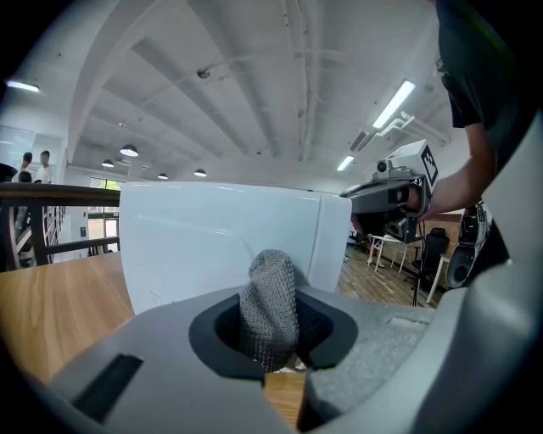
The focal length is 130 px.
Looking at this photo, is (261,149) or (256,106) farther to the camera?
(261,149)

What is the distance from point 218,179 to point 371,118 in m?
6.435

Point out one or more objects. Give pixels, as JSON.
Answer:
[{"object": "grey knitted cloth", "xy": [269, 308]}]

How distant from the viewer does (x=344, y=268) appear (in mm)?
2539

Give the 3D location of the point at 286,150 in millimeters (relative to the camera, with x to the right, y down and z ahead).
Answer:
(655, -2913, 5160)

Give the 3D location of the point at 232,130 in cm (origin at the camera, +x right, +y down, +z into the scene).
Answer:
(-141.2, -323.5, 409.2)

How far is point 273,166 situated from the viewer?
224.87 inches

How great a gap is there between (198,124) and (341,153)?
17.311ft

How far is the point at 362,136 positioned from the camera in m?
2.111

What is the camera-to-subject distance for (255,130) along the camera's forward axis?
3.988 metres

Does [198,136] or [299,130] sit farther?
[198,136]

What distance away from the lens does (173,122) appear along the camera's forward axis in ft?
10.259

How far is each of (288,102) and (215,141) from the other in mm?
3698

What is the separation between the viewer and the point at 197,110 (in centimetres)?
284.7

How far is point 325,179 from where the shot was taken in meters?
5.391

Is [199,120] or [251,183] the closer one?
[199,120]

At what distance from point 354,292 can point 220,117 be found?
5.568 m

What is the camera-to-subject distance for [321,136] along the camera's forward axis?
11.708 feet
